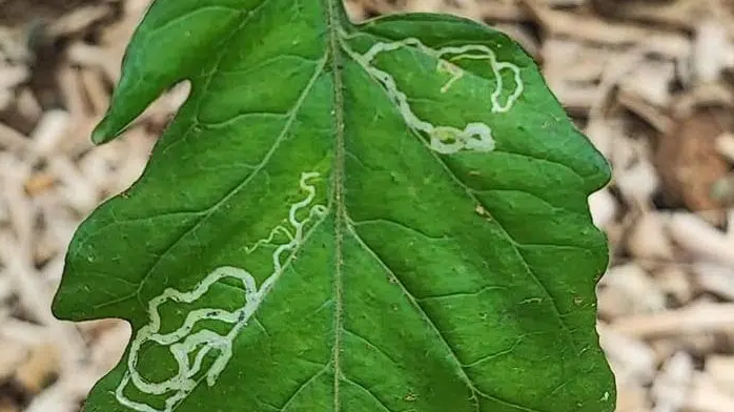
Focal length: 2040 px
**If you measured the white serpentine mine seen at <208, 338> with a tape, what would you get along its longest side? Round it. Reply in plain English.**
From one end to the other, the white serpentine mine seen at <208, 338> is roughly 4 cm.

